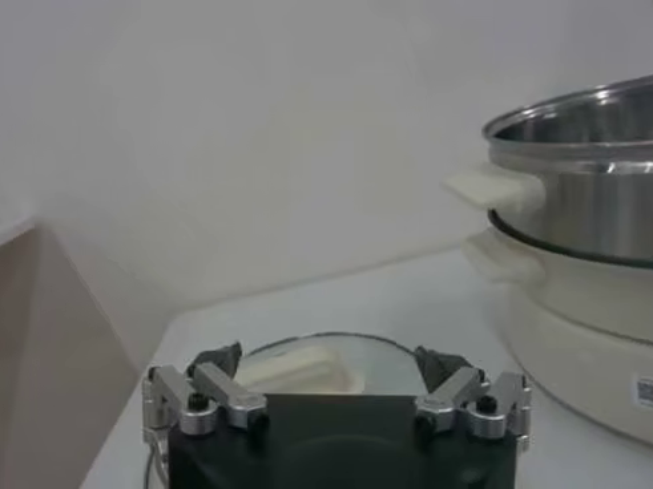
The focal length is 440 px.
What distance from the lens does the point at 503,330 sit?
46.9 centimetres

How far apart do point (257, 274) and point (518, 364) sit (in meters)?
0.40

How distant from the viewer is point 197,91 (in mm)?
594

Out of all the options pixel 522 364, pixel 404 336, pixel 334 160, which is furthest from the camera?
pixel 334 160

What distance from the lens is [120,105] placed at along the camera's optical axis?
0.60 meters

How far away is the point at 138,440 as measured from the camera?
434 millimetres

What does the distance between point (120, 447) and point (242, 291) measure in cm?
30.3

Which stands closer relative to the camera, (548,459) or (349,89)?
(548,459)

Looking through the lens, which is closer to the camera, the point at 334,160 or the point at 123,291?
the point at 334,160

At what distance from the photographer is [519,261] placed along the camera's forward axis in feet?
1.05

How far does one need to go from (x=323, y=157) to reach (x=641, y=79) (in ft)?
1.21

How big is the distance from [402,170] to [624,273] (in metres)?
0.40

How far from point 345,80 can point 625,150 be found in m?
0.42

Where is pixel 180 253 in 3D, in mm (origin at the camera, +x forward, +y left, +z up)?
(673, 228, -13)

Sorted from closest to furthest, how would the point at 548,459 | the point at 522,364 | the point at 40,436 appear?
the point at 548,459 → the point at 522,364 → the point at 40,436

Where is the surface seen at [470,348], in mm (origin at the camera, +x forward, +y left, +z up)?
(453, -148, -107)

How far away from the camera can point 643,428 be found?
29.9 cm

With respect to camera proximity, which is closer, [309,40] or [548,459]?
[548,459]

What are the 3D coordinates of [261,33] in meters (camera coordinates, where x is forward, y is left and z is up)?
(0.572, 0.086, 0.277)

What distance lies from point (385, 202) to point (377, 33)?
9.02 inches

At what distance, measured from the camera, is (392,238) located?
2.207 feet

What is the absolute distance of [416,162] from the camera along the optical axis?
635 mm

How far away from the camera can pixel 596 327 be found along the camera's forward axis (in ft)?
0.99
